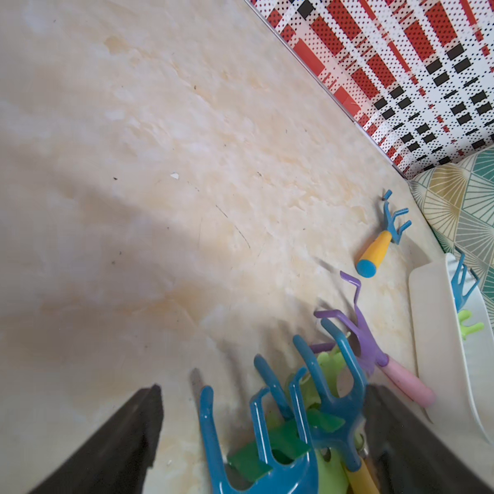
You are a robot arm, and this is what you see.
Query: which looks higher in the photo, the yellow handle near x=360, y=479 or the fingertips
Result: The fingertips are higher in the photo.
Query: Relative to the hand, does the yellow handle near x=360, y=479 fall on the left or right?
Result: Should be right.
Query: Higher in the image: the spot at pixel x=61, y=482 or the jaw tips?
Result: The jaw tips are higher in the image.
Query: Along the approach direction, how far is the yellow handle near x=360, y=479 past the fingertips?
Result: 5.7 cm or so.
